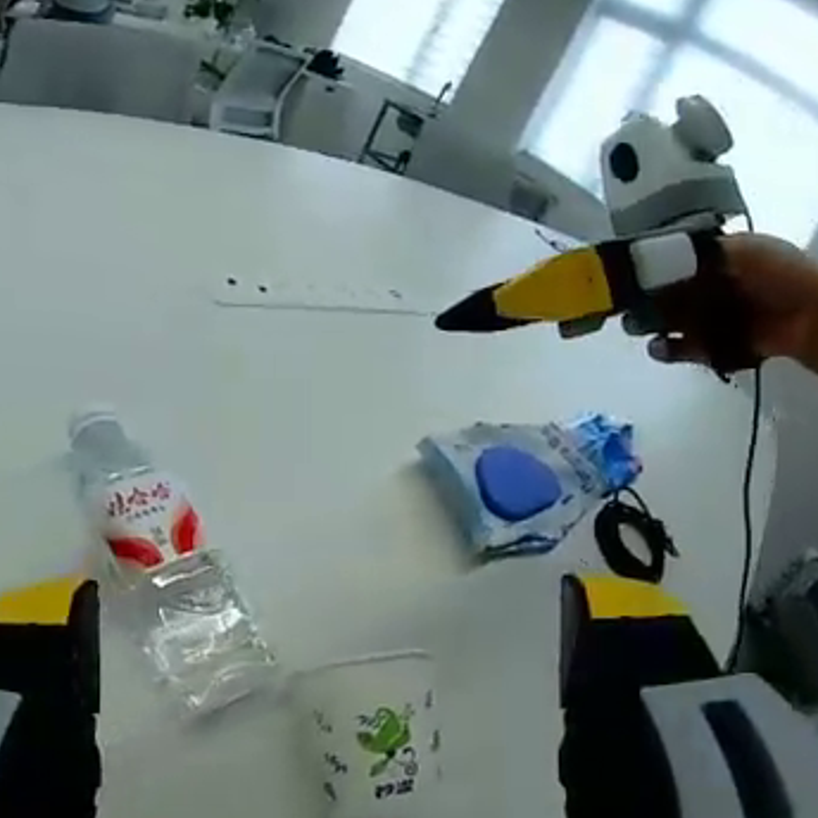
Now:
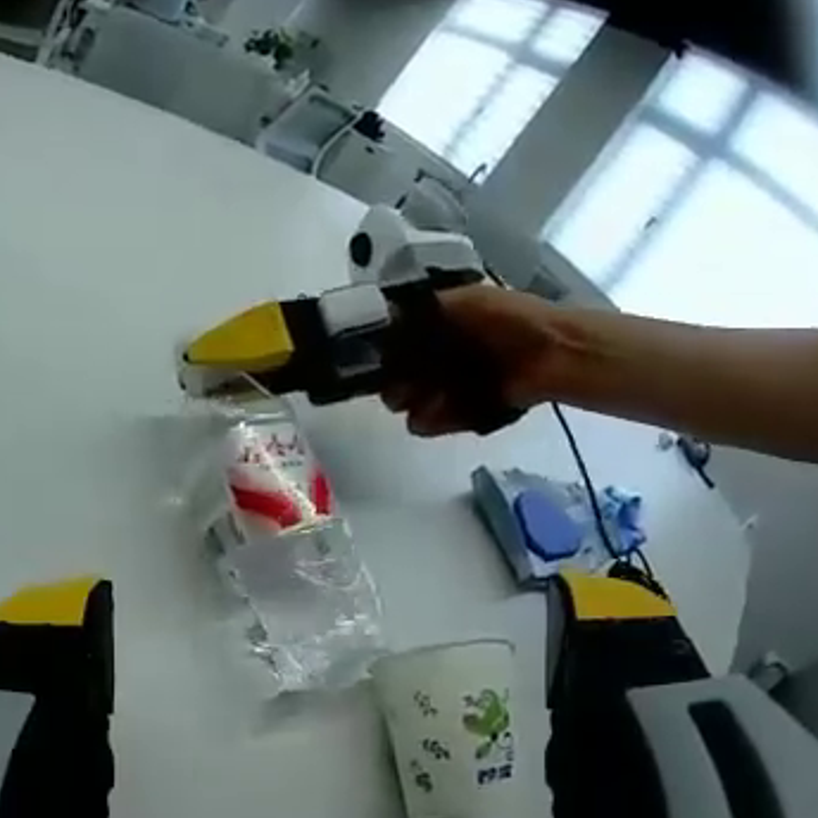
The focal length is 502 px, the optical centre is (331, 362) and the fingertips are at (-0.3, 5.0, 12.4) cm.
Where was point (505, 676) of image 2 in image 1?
[413, 689]
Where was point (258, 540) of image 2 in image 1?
[134, 582]
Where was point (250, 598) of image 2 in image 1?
[143, 632]
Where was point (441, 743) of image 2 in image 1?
[339, 758]
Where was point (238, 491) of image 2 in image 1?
[109, 540]
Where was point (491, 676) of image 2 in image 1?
[392, 692]
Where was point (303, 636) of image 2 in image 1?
[195, 665]
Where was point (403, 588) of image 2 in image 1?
[339, 583]
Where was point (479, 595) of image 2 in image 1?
[434, 572]
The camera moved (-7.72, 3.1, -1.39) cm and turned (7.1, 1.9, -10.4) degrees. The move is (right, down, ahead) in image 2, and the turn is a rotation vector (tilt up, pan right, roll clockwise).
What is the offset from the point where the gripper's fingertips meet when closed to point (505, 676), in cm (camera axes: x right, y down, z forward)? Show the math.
Same point in image 1: (413, 689)
Lens distortion: too large to triangulate
Estimated depth ≈ 18.0 cm
Right of the camera ≈ 7.7 cm
Down from the camera ≈ 13.9 cm
Offset = (right, down, depth) − fingertips = (7.7, 13.9, 18.0) − (-0.3, 5.0, 12.4) = (8.0, 8.9, 5.6) cm
Between the fingers? no
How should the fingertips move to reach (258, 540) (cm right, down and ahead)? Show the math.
Same point in image 1: (134, 582)
Lens distortion: too large to triangulate
Estimated depth ≈ 19.1 cm
Right of the camera ≈ -3.0 cm
Down from the camera ≈ 7.2 cm
Offset = (right, down, depth) − fingertips = (-3.0, 7.2, 19.1) − (-0.3, 5.0, 12.4) = (-2.7, 2.2, 6.7) cm
Between the fingers? no
